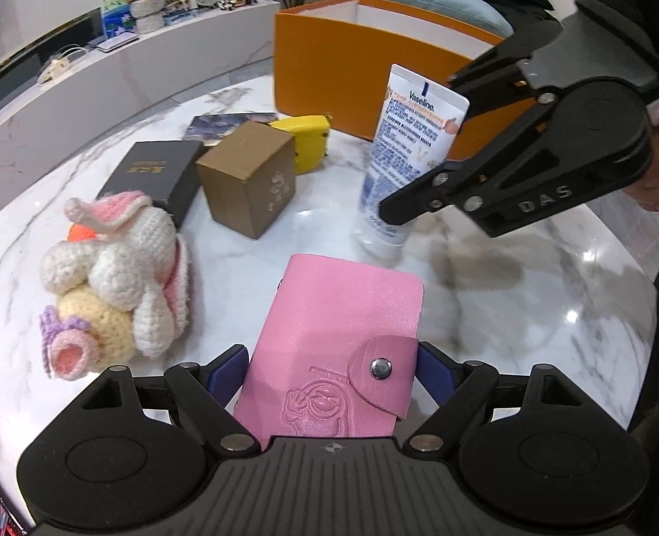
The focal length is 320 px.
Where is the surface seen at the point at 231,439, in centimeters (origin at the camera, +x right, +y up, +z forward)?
(-2.2, -3.8, 6.1)

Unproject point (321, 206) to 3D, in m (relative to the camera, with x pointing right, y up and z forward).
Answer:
(-0.006, 0.047, 0.244)

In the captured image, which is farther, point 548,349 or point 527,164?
point 548,349

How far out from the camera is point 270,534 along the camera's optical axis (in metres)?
0.037

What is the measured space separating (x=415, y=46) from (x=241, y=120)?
0.165m

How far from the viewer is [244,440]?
0.061 metres

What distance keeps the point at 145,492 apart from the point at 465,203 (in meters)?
0.125

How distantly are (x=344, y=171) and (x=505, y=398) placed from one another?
8.89 inches

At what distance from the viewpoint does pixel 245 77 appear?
3.933ft

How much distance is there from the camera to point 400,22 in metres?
0.335

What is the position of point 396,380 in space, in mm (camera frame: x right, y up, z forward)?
(26, -44, 119)

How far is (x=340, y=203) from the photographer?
24.7 cm

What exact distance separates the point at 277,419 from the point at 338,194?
0.601 feet

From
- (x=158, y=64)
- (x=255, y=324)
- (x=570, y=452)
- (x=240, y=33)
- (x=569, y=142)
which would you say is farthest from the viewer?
(x=240, y=33)

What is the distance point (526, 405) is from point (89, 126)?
1.387m

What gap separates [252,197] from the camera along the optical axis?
0.189 meters

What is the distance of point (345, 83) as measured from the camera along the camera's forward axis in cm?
24.5

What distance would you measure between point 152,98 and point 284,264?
50.21 inches

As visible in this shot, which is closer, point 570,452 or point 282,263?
point 570,452

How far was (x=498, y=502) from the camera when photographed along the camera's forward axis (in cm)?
3.8

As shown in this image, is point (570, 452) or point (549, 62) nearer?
point (570, 452)

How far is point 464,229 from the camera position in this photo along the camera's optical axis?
0.789 ft

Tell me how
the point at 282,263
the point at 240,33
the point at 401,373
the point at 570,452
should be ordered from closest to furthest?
the point at 570,452 → the point at 401,373 → the point at 282,263 → the point at 240,33
